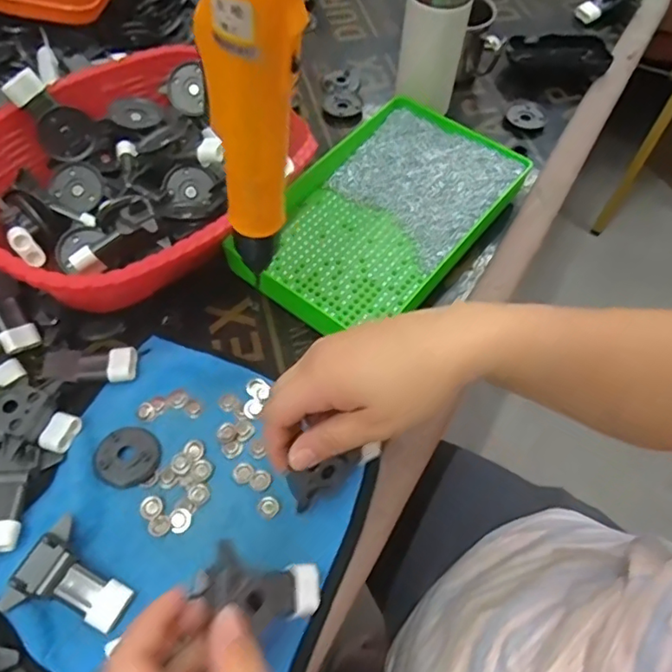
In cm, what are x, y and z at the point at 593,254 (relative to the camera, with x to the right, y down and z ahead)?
(74.5, -23.7, 163.7)

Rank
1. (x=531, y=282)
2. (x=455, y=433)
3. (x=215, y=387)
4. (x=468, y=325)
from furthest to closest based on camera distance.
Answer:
(x=531, y=282) > (x=455, y=433) > (x=215, y=387) > (x=468, y=325)

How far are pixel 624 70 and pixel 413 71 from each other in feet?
0.927

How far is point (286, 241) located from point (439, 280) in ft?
0.433

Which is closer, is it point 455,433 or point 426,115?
point 426,115

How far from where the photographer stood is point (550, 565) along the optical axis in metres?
0.395

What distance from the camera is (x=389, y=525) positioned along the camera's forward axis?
360 mm

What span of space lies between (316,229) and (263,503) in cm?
23.4

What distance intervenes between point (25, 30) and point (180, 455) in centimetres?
46.6

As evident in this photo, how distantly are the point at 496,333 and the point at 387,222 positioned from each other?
0.721 ft

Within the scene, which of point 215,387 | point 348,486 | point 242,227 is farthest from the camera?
point 215,387

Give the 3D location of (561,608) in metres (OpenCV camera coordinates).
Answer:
(0.133, 0.160, 0.333)

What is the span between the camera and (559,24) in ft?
2.238

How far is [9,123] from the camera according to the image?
41.4 cm

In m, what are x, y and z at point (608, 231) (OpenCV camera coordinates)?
(0.771, -0.295, 1.604)

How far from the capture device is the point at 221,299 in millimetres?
459

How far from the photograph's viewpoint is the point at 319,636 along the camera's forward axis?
321 mm

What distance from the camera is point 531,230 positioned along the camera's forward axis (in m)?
0.507

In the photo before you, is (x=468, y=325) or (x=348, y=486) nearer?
(x=468, y=325)

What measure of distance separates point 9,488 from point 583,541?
410 mm

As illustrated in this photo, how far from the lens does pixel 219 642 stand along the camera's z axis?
0.799 feet

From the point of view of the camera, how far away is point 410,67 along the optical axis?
0.533m
